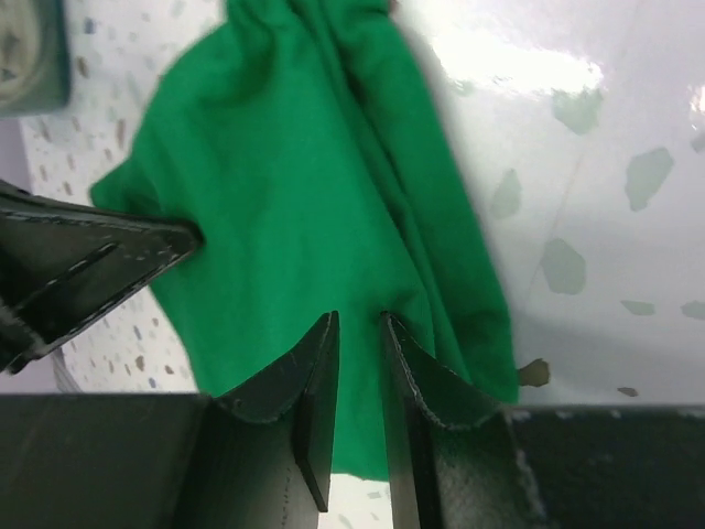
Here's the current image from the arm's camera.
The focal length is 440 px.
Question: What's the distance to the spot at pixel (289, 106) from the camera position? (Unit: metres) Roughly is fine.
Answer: 0.17 m or so.

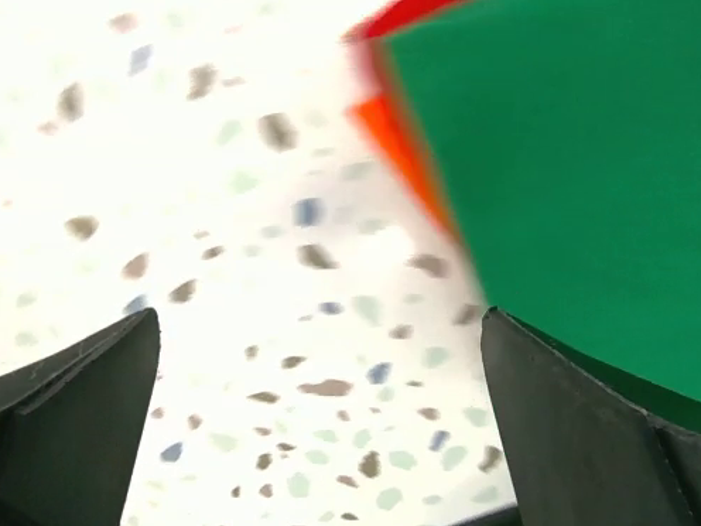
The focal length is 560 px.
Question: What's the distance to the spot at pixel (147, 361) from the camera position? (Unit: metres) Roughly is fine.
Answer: 0.14 m or so.

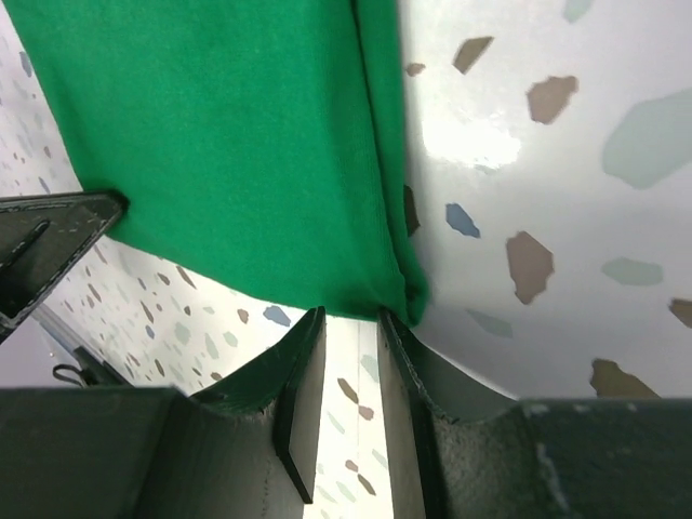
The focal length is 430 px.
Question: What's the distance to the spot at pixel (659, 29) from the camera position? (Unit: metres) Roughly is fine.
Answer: 0.07 m or so.

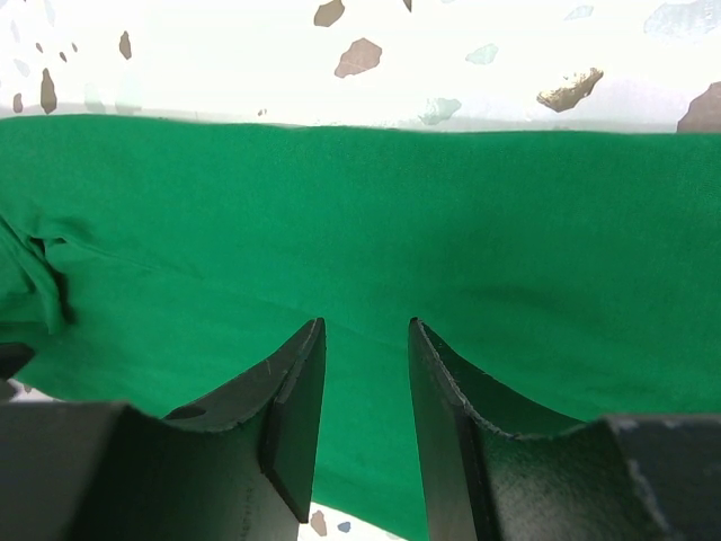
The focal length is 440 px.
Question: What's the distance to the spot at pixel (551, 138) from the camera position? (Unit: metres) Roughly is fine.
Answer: 0.14 m or so.

